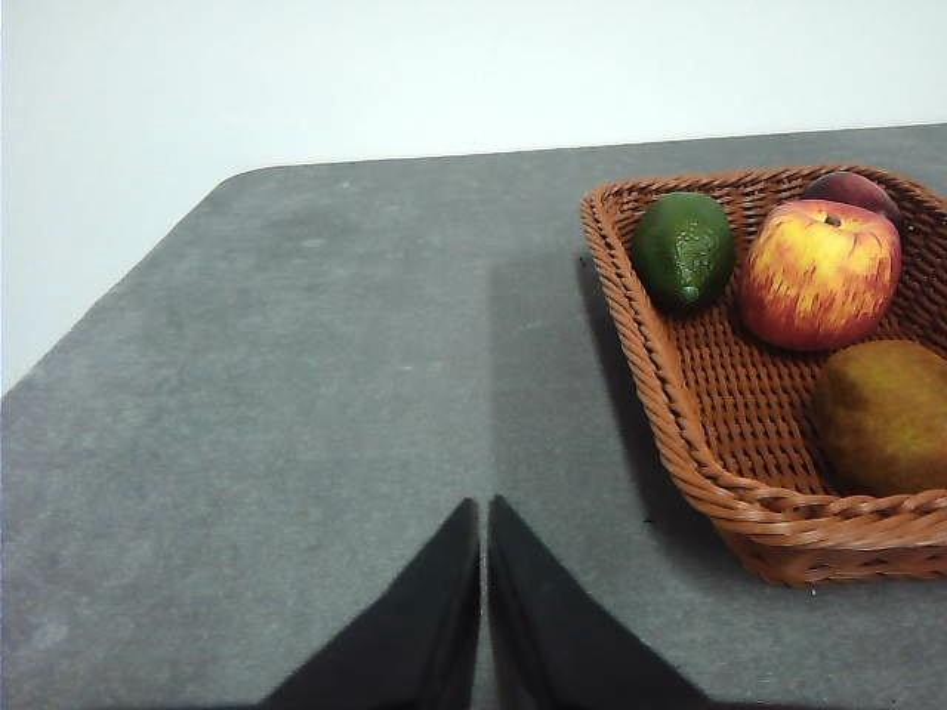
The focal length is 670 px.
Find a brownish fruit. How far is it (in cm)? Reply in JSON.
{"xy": [887, 416], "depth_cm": 23.9}
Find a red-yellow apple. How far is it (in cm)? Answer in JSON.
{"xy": [817, 272], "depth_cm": 30.4}
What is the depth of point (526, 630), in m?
0.080
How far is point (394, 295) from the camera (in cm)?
44.8
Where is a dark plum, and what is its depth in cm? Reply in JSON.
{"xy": [851, 191], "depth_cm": 36.1}
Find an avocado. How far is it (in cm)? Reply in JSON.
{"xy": [684, 249], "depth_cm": 35.5}
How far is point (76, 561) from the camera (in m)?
0.271
